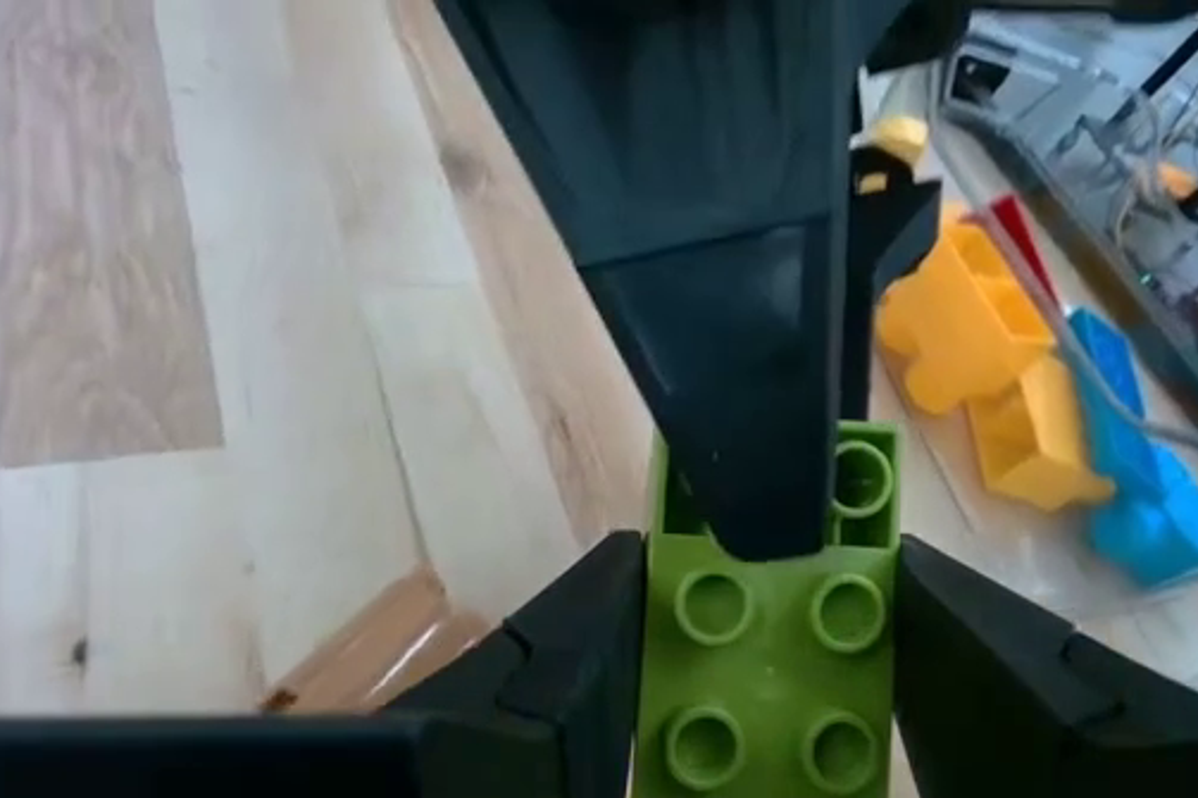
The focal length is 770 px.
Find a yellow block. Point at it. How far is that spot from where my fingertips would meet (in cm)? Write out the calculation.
Where the fingertips would meet: pixel (766, 562), depth: about 10.9 cm
Yellow block: pixel (1027, 420), depth: about 32.8 cm
Forward = object depth - fingertip depth = 32.8 - 10.9 = 21.9 cm
Right of the fingertips: about 13.3 cm
Down from the fingertips: about -2.3 cm
Total distance = sqrt(forward^2 + right^2 + down^2) = sqrt(21.9^2 + 13.3^2 + (-2.3)^2) = 25.7 cm
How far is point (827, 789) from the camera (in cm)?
8.9
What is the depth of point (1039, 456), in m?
0.315
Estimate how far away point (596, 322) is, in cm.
29.1
